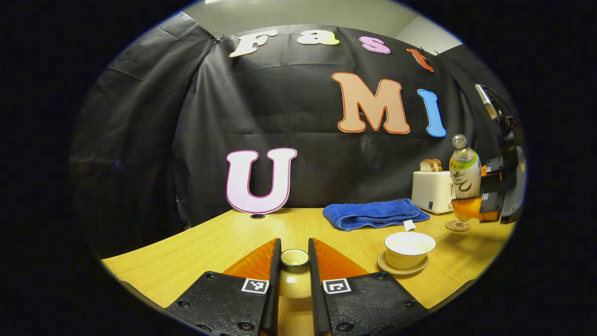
[INFO] sensor-to-point x=276, y=109 distance: 62 cm
[INFO] viewer distance to point x=378, y=76: 55 cm
[INFO] straight-line distance point x=282, y=171 to point x=378, y=76: 69 cm
